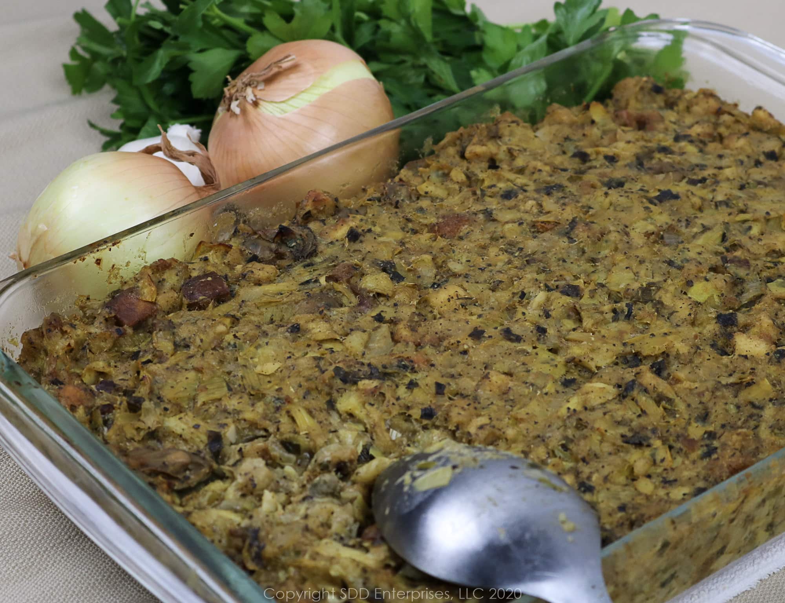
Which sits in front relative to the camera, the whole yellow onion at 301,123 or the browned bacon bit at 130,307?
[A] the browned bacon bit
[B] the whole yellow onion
A
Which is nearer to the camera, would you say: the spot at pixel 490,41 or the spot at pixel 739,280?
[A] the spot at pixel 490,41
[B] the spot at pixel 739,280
B
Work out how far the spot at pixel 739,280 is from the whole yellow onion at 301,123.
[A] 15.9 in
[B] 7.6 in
B
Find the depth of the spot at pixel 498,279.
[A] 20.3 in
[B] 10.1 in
A
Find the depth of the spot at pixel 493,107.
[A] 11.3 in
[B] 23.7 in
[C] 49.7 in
B
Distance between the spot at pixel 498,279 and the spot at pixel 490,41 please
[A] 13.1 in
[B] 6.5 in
B
